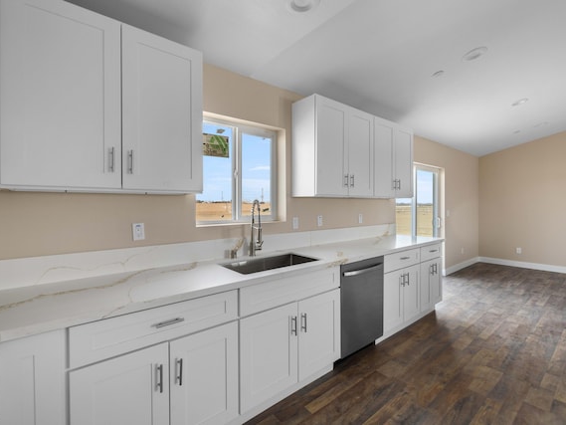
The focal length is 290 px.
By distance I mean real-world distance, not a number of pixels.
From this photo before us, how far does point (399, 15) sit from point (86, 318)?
2.63m

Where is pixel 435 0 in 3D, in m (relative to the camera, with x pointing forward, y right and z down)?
(2.03, 1.05, -1.46)

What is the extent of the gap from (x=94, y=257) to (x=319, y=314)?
1561 millimetres

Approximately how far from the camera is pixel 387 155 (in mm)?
3411

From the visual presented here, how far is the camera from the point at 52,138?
1.39 meters

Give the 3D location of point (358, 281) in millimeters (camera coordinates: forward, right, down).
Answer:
(2494, 640, 582)

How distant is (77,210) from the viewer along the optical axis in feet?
5.71

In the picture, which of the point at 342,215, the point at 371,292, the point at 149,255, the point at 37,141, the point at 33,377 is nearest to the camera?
the point at 33,377

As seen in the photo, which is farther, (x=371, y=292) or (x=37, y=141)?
(x=371, y=292)

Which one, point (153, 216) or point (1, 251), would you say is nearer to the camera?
point (1, 251)

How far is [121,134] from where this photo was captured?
1.59 m

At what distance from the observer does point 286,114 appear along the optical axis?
285 centimetres

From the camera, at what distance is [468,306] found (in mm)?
3897

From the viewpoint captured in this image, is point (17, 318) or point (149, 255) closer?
point (17, 318)

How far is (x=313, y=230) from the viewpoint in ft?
10.1

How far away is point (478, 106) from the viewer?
398cm

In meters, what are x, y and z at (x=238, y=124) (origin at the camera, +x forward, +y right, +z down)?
(2.60, -0.40, -0.78)

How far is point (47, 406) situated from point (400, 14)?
9.70 feet

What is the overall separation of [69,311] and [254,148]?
1.93 m

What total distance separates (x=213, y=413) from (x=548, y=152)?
738cm

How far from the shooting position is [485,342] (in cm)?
290

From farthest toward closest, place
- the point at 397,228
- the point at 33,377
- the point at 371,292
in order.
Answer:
the point at 397,228, the point at 371,292, the point at 33,377

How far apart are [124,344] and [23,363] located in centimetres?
35
